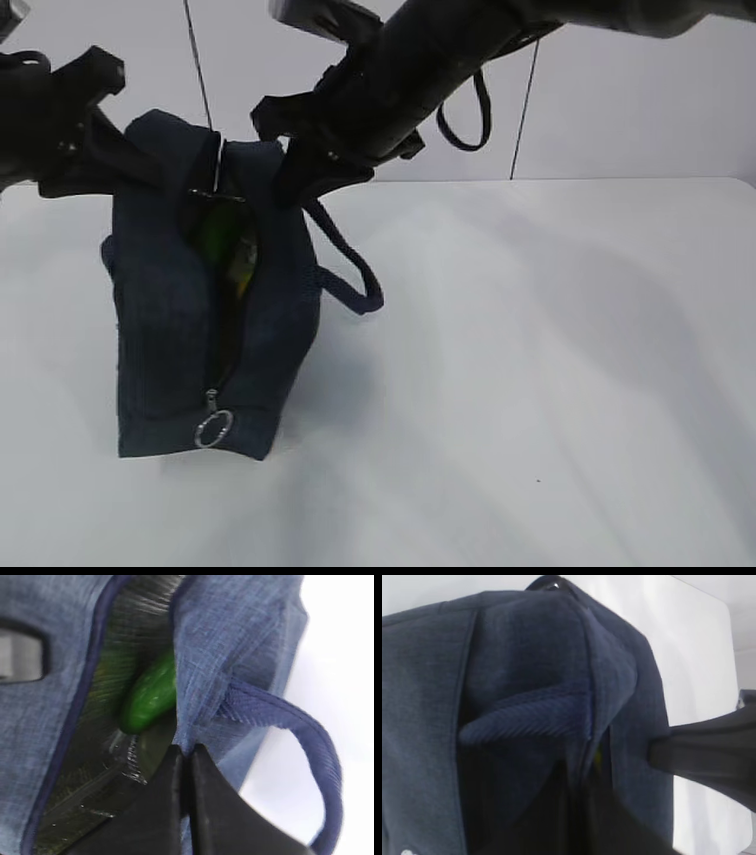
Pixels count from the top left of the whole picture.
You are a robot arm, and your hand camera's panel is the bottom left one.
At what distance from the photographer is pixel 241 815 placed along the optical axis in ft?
0.234

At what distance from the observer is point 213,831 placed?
64mm

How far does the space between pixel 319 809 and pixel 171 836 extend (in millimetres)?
243

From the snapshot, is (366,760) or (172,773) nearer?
(172,773)

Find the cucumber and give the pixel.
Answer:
(151, 694)

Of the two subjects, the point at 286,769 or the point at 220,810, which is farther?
the point at 286,769

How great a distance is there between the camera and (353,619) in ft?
0.883

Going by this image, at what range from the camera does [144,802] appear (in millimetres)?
78

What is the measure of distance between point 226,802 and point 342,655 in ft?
0.801

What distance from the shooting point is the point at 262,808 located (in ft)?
0.936

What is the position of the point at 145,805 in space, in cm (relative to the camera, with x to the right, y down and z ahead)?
(-1.1, 2.7, 7.7)

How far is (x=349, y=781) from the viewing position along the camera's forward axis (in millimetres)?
252

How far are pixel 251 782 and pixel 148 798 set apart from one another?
0.767 ft

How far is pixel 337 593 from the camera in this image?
0.280 meters

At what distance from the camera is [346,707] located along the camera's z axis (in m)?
0.261

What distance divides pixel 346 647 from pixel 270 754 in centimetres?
12.4

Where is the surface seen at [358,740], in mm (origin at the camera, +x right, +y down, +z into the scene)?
(149, 32, 253)
